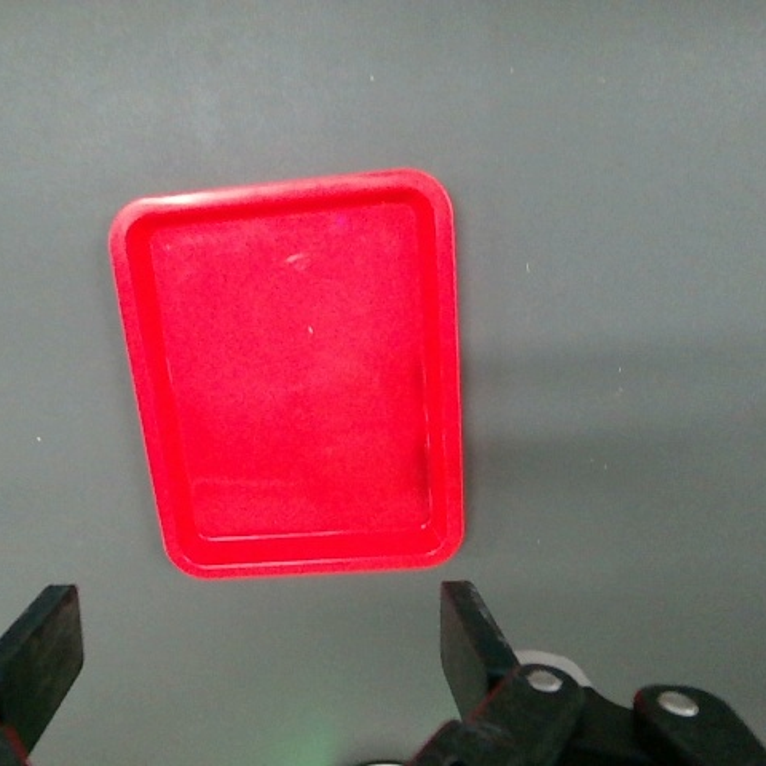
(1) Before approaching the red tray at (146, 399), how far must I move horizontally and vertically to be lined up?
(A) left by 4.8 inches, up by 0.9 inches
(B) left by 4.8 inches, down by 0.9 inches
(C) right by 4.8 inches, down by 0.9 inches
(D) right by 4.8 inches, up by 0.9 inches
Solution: A
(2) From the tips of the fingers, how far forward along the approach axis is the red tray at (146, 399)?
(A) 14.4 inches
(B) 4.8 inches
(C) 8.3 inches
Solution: A
